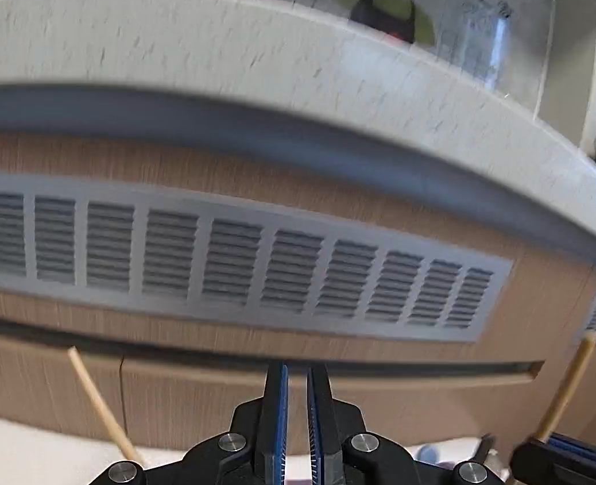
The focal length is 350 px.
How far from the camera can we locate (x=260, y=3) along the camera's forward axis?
0.139 meters

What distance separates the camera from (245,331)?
0.226 meters

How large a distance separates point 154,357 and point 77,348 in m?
0.062

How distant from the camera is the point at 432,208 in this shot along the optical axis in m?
0.223

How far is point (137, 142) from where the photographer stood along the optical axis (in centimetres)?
17.2

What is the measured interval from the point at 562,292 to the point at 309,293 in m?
0.277

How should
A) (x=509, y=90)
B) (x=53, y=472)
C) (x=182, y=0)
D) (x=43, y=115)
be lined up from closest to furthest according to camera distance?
(x=182, y=0) < (x=43, y=115) < (x=53, y=472) < (x=509, y=90)

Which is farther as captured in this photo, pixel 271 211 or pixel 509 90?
pixel 509 90

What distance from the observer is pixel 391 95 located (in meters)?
0.167

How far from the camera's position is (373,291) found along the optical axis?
0.772 feet

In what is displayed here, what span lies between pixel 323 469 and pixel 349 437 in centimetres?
1.3

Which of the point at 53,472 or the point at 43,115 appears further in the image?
the point at 53,472

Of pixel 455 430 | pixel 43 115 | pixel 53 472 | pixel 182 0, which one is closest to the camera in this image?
pixel 182 0

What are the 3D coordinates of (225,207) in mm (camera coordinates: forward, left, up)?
(195, 41, 20)

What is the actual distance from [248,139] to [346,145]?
55 mm

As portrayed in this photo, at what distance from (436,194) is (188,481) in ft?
0.703

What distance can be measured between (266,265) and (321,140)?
8.1 cm

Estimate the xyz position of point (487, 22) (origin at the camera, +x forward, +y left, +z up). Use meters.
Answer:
(0.710, -0.499, 0.601)

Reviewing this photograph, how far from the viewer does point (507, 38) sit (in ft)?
2.408

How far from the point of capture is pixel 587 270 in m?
0.290

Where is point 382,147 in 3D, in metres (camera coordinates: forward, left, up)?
(0.202, -0.050, 0.057)

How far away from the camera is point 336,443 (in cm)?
7.4

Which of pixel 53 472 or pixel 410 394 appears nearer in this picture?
pixel 53 472
